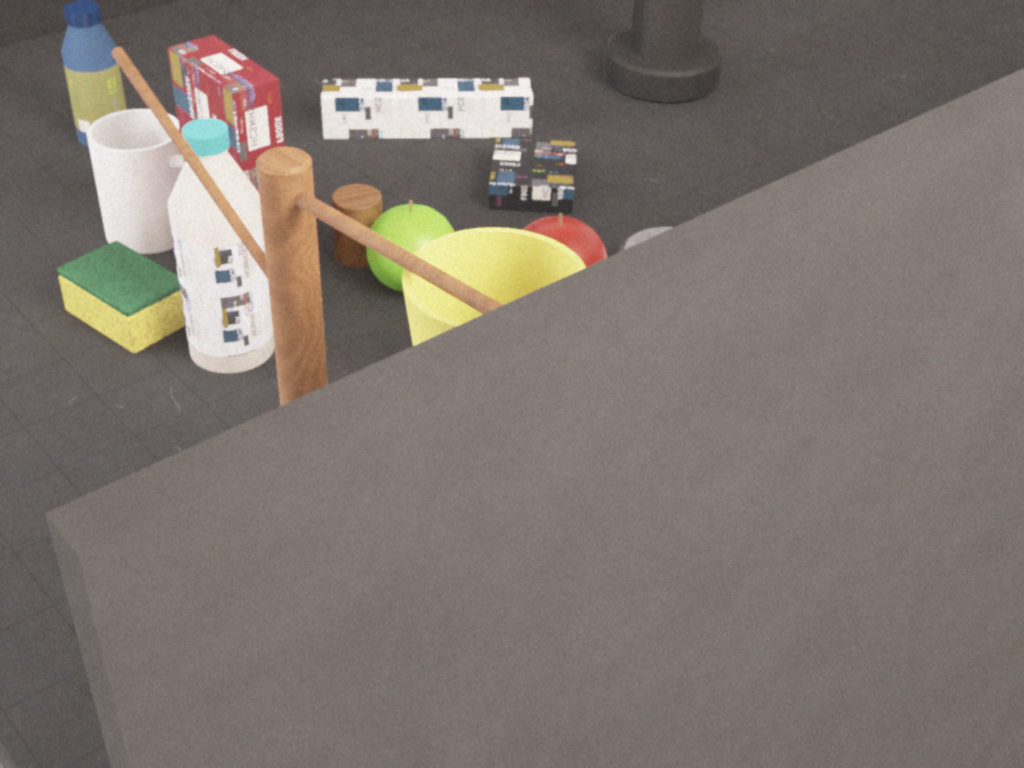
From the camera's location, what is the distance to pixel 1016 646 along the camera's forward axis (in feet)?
3.35

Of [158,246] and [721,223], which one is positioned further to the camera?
[158,246]

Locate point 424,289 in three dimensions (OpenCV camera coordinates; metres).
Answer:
(-0.038, -0.041, 0.585)

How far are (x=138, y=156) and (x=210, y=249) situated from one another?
7.19 inches

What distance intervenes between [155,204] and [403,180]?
9.24 inches

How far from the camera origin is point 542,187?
3.820 ft

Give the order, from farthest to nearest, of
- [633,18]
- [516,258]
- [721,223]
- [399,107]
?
[633,18] > [399,107] > [516,258] > [721,223]

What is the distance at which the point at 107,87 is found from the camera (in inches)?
47.99

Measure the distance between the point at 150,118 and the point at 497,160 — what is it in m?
0.30

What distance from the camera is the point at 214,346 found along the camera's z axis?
0.97 meters

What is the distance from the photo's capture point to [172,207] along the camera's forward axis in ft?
3.02

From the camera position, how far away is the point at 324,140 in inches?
50.14

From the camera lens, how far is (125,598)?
0.37 metres

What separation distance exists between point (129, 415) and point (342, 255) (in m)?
0.24

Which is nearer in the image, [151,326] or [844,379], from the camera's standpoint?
[844,379]

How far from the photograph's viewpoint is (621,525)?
53.3cm

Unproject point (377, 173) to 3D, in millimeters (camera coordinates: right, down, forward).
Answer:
(-123, -193, 1227)
